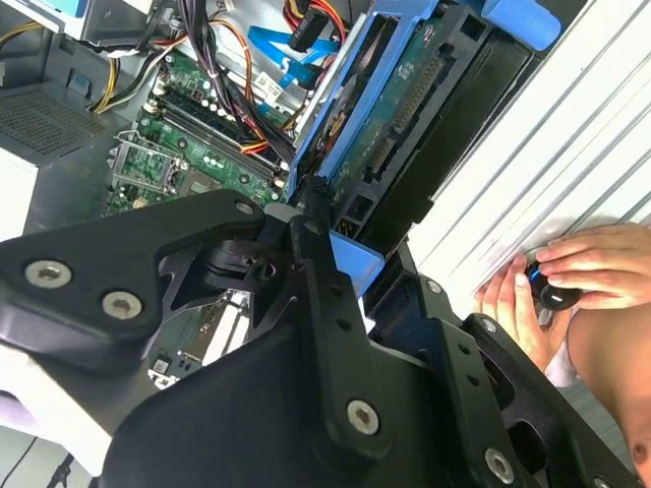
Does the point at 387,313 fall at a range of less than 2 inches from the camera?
No.
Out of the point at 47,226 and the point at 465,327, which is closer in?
The point at 465,327.
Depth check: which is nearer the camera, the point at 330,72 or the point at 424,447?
The point at 424,447.
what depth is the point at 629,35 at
14.7 inches.
